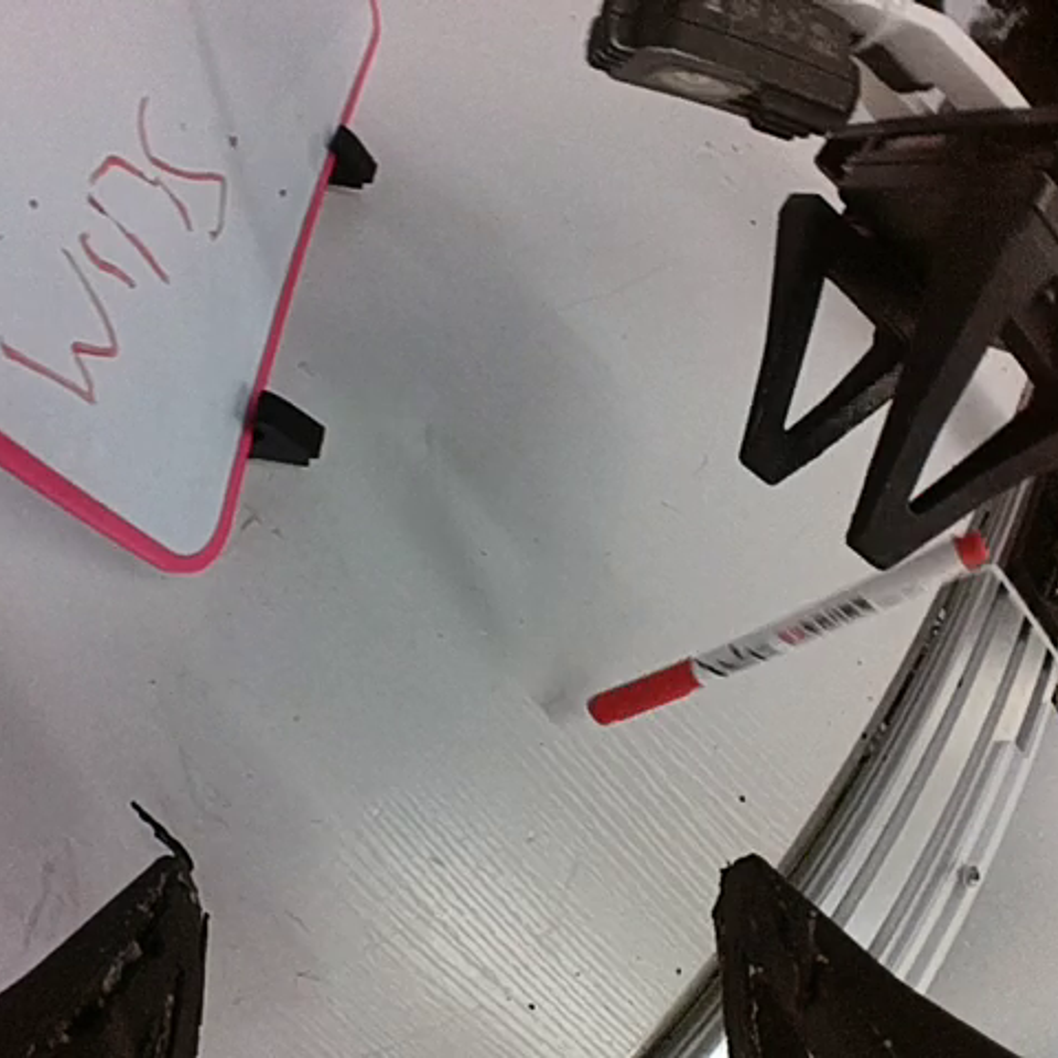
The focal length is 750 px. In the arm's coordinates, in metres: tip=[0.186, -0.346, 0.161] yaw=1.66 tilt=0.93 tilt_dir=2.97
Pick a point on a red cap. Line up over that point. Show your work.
Red cap: pixel (975, 552)
Going straight down, the gripper lands at: (317, 862)
Offset right in the picture: about 0.151 m
Offset up in the picture: about 0.072 m
Picture right, in the arm's axes = (cos(yaw), sin(yaw)) = (cos(1.66), sin(1.66)) = (-0.089, 0.996)
Picture up, in the arm's axes = (-sin(yaw), cos(yaw)) = (-0.996, -0.089)
Move = offset right * picture right + offset up * picture up = 0.151 * (-0.089, 0.996) + 0.072 * (-0.996, -0.089) = (-0.085, 0.144) m
Goal = tip + move = (0.186, -0.346) + (-0.085, 0.144) = (0.101, -0.202) m
Distance to move = sqrt((-0.085)^2 + 0.144^2) = 0.167 m
Lined up before the move (within 0.02 m)? 0.167 >= 0.02, so no
